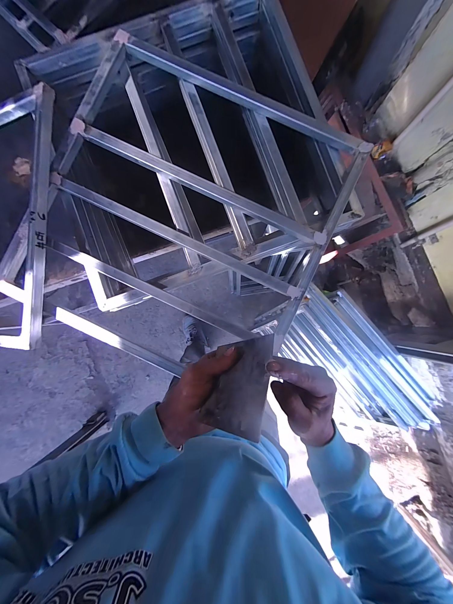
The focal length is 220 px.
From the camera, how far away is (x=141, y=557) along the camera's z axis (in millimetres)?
184

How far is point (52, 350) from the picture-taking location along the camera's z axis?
4.338 ft

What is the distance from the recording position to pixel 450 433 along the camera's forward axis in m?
1.05

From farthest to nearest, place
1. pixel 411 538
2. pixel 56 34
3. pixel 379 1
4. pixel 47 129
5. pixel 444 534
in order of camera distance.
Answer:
pixel 444 534
pixel 379 1
pixel 56 34
pixel 47 129
pixel 411 538

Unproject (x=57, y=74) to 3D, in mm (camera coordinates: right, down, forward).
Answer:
(-368, -496, 482)

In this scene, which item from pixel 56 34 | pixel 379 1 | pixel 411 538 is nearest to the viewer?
pixel 411 538

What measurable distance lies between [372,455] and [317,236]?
4.956 feet

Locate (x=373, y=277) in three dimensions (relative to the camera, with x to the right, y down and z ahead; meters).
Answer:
(0.777, -0.132, 1.172)

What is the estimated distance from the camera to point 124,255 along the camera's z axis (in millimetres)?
571

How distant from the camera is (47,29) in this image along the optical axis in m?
0.56

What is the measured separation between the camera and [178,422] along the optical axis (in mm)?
281

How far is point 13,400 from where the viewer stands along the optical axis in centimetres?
131.8

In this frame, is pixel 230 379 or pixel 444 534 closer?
pixel 230 379

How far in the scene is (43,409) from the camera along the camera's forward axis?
131.2 cm

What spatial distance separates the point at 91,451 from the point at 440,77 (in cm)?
111.8

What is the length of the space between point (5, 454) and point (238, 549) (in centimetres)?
186.1

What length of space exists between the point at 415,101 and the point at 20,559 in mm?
1236

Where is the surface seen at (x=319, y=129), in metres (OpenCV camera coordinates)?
(0.182, -0.340, 0.435)

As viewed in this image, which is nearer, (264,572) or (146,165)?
(264,572)

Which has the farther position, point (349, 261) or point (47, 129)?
point (349, 261)

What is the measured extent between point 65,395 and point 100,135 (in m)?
1.46

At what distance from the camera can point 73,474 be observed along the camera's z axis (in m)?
0.26

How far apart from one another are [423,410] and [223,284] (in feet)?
3.41
